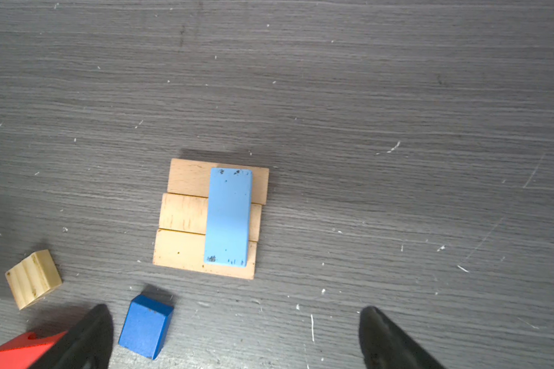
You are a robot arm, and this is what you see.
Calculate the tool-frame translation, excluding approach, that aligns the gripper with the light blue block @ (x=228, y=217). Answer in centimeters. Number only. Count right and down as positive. [-0.6, 2.6]
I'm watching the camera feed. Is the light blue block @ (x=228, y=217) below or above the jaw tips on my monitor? above
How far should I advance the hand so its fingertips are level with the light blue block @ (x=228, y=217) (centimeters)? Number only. 8.6
